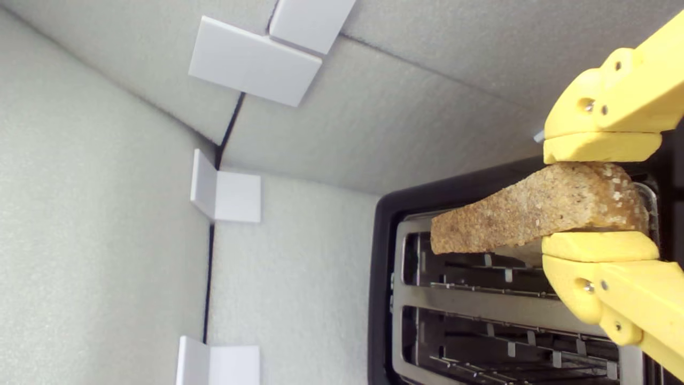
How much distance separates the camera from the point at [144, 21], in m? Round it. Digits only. 0.36
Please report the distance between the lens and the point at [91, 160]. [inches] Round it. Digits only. 14
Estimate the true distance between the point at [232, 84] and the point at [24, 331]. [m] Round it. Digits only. 0.29
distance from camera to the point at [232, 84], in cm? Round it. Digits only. 43
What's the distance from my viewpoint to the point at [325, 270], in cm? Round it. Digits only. 57
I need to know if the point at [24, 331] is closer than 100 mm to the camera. No
